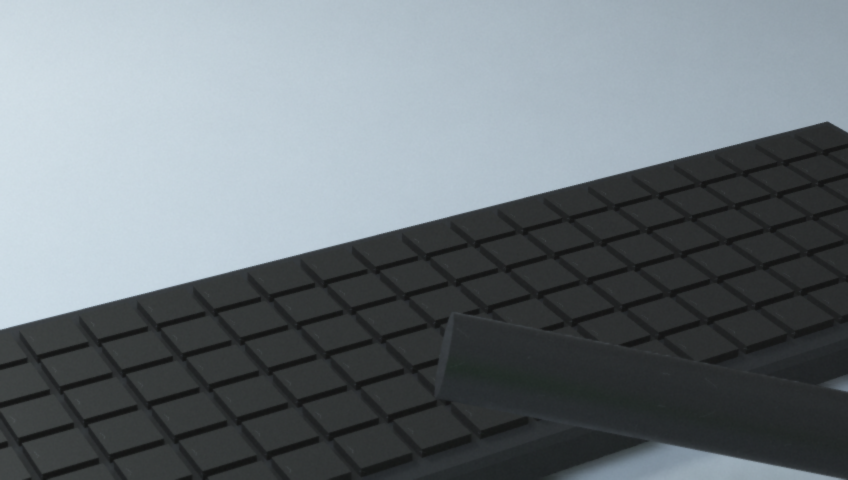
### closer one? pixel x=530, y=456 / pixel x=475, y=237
Pixel x=530, y=456.

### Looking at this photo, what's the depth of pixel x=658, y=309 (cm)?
56.5 cm.

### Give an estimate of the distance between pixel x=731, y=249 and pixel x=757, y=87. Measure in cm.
17.9 cm.

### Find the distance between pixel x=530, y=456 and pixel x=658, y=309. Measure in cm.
8.4 cm.

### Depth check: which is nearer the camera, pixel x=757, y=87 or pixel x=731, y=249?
Pixel x=731, y=249.

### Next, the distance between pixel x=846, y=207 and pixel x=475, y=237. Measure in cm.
13.4 cm.

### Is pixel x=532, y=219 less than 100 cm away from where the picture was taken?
Yes.

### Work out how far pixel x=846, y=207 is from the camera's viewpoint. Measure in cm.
63.2 cm.

